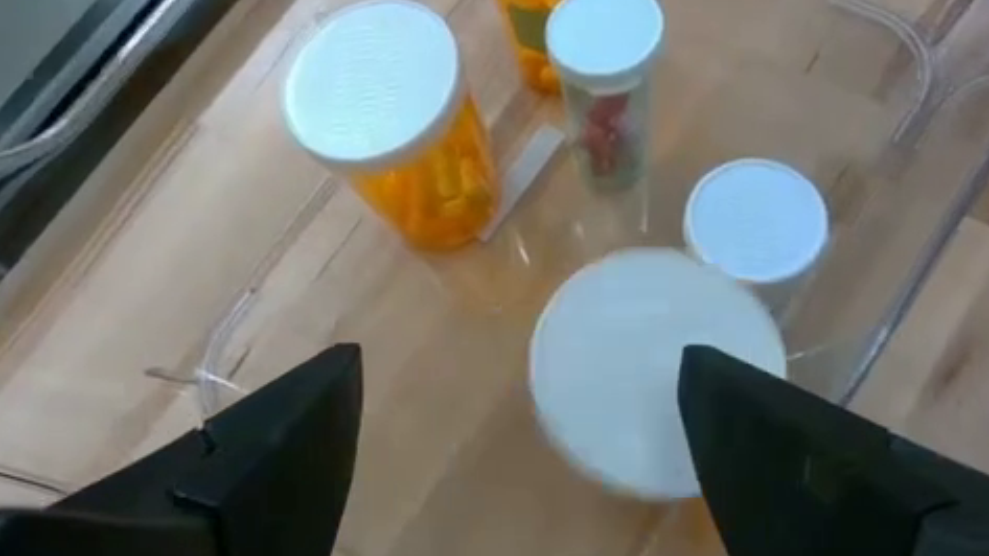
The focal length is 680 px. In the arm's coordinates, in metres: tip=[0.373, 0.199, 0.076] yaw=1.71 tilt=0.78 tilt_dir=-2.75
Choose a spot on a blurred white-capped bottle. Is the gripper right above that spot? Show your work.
Blurred white-capped bottle: pixel (655, 371)
Going straight down, the gripper lands at: (557, 408)
Offset right in the image ≈ 0.019 m
Offset up in the image ≈ 0.006 m
Image right, in the arm's axes = (cos(yaw), sin(yaw)) = (cos(1.71), sin(1.71)) = (-0.139, 0.990)
Image up, in the arm's axes = (-sin(yaw), cos(yaw)) = (-0.990, -0.139)
Move = offset right * image right + offset up * image up = 0.019 * (-0.139, 0.990) + 0.006 * (-0.990, -0.139) = (-0.009, 0.018) m
New position = tip + move = (0.373, 0.199) + (-0.009, 0.018) = (0.364, 0.217) m
Distance to move = sqrt((-0.009)^2 + 0.018^2) = 0.02012 m
Lined up (within 0.02 m)? 0.02012 >= 0.02, so no
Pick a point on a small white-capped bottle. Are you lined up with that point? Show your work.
Small white-capped bottle: pixel (760, 218)
Going straight down, the gripper lands at: (557, 408)
Offset right in the image ≈ 0.042 m
Offset up in the image ≈ 0.035 m
Image right, in the arm's axes = (cos(yaw), sin(yaw)) = (cos(1.71), sin(1.71)) = (-0.139, 0.990)
Image up, in the arm's axes = (-sin(yaw), cos(yaw)) = (-0.990, -0.139)
Move = offset right * image right + offset up * image up = 0.042 * (-0.139, 0.990) + 0.035 * (-0.990, -0.139) = (-0.040, 0.037) m
New position = tip + move = (0.373, 0.199) + (-0.040, 0.037) = (0.333, 0.236) m
Distance to move = sqrt((-0.040)^2 + 0.037^2) = 0.054 m
Lined up (within 0.02 m)? 0.054 >= 0.02, so no
